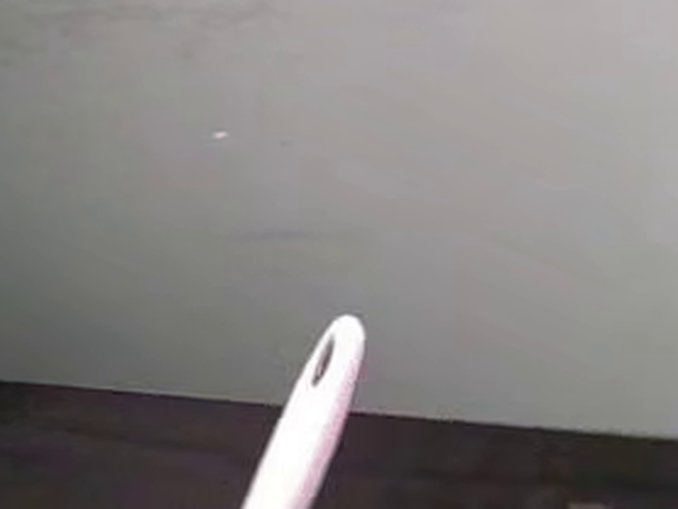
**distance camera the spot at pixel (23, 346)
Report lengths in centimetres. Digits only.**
96.7

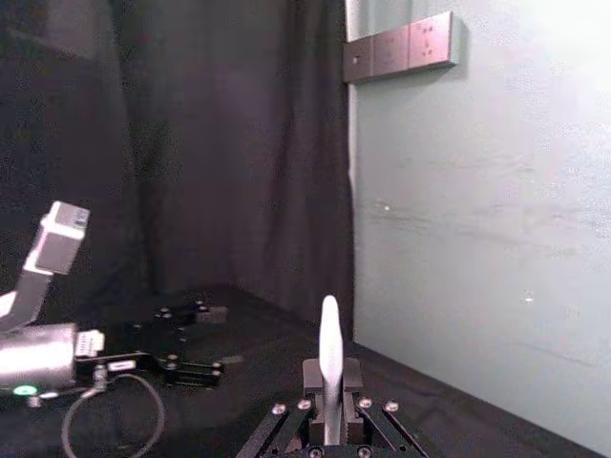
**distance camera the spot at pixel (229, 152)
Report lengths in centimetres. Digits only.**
85.6

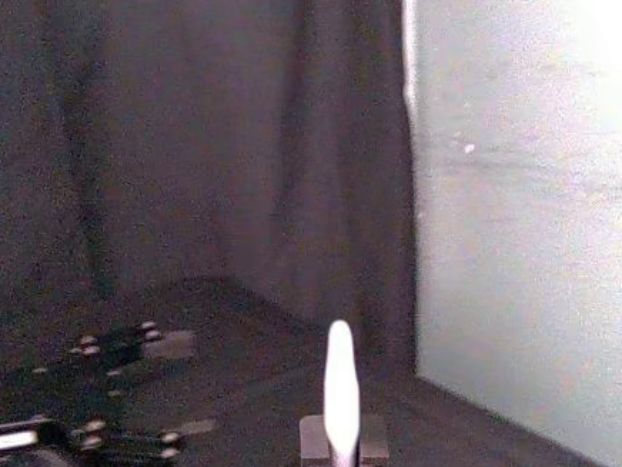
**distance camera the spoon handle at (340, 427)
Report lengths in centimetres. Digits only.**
14.6

